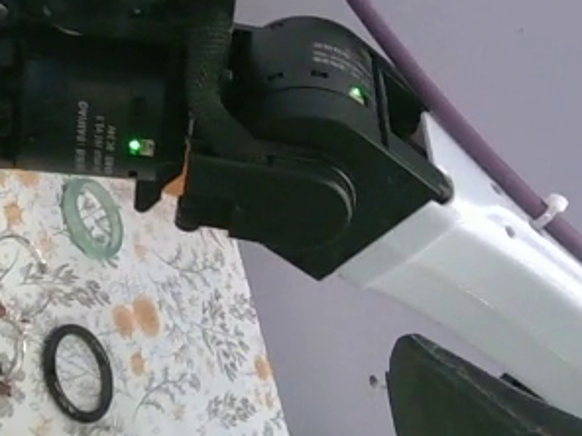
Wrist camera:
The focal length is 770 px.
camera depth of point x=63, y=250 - 61cm.
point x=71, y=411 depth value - 54cm.
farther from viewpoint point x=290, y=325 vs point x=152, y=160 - Point x=290, y=325.
